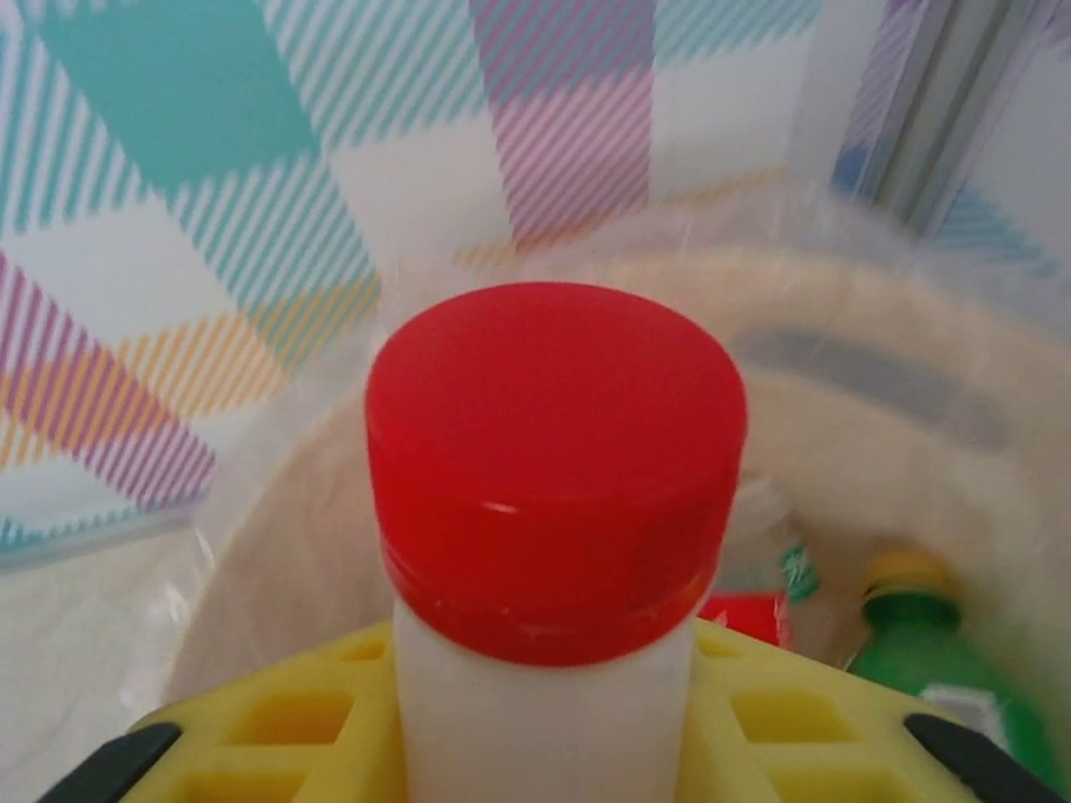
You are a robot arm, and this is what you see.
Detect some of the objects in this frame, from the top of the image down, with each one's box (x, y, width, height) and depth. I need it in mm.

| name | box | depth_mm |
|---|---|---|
| clear plastic bag | [117, 186, 954, 547] | 222 |
| clear plastic bottle | [713, 473, 132, 191] | 277 |
| green plastic bottle | [847, 550, 219, 245] | 218 |
| red package | [698, 592, 94, 57] | 196 |

